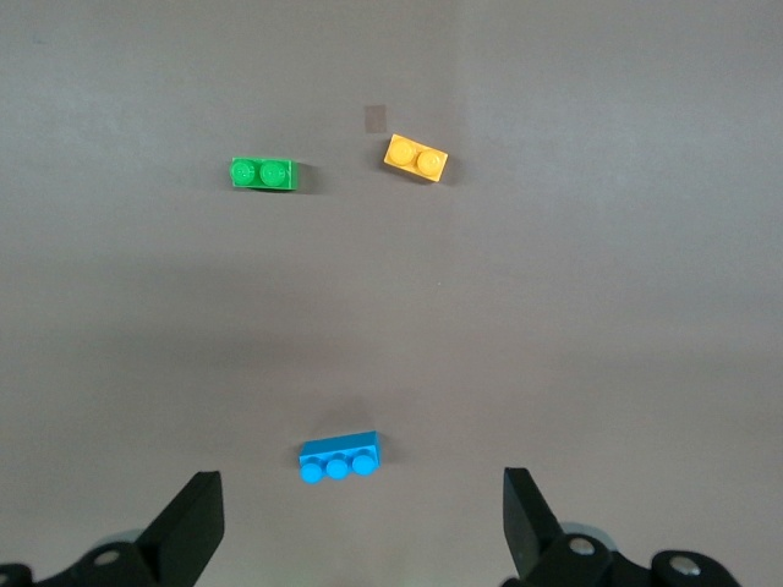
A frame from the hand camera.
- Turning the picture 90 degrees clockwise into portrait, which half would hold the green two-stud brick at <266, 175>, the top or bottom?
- top
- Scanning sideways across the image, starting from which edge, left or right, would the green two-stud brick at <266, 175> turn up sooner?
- left
